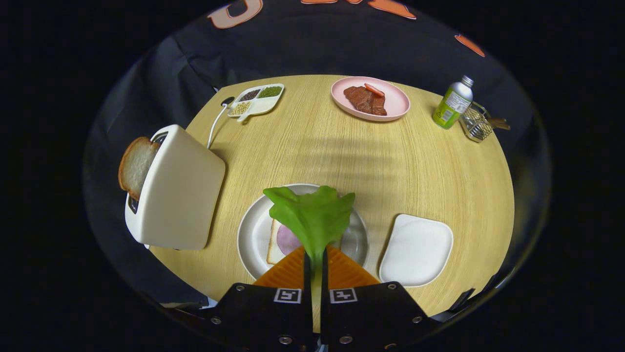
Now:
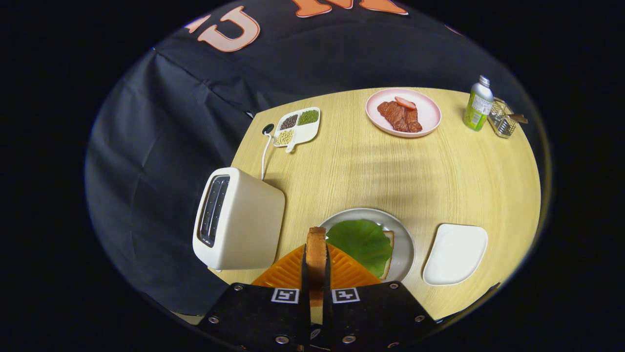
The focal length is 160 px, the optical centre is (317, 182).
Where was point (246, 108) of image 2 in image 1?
[214, 83]
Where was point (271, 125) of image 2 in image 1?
[232, 98]
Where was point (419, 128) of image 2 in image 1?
[383, 113]
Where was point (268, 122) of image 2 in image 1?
[229, 96]
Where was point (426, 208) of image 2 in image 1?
[382, 195]
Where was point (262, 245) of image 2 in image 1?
[195, 220]
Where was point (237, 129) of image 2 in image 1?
[199, 102]
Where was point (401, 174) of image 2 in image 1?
[356, 155]
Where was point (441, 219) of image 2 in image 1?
[399, 209]
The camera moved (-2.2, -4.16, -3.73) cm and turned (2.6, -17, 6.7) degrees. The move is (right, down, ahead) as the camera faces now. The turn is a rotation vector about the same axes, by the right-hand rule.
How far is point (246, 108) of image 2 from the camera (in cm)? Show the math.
Match in image 1: (214, 83)
Lens distortion: too large to triangulate
Depth ≈ 80.8 cm
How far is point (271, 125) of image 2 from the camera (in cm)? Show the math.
Match in image 1: (232, 98)
Lens distortion: too large to triangulate
Depth ≈ 56.5 cm
